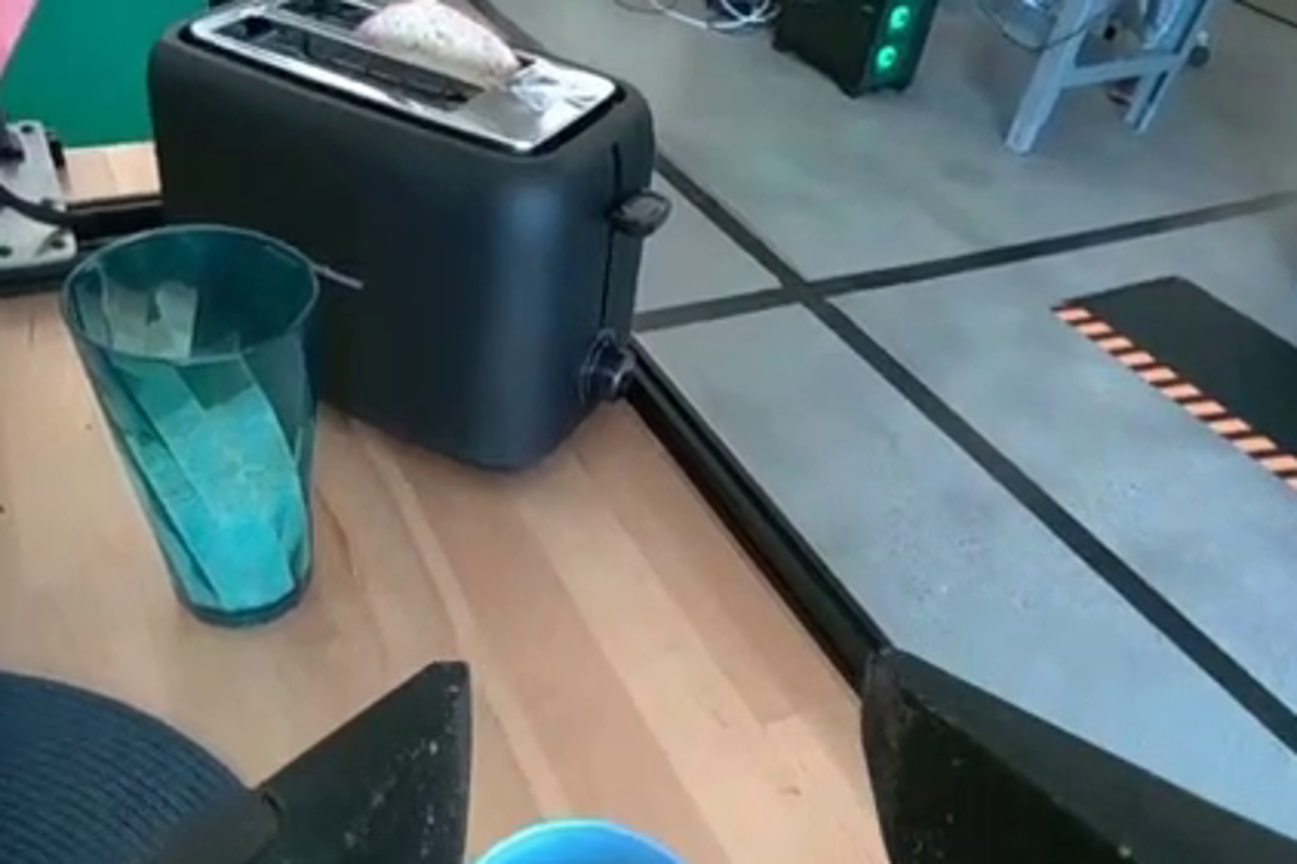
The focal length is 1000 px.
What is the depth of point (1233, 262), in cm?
262.0
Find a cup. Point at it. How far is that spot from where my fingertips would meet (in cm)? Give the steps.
Where the fingertips would meet: pixel (652, 715), depth ≈ 10.9 cm
Cup: pixel (185, 302), depth ≈ 39.8 cm
Forward = object depth - fingertip depth = 39.8 - 10.9 = 28.9 cm
Right of the fingertips ≈ -15.8 cm
Down from the fingertips ≈ -11.5 cm
Straight-line distance = √(forward² + right² + down²) = √(28.9² + (-15.8)² + (-11.5)²) = 34.9 cm
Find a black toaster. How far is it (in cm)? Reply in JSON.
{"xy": [459, 198], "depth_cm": 42.5}
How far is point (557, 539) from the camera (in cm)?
50.8
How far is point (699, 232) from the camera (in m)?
2.465
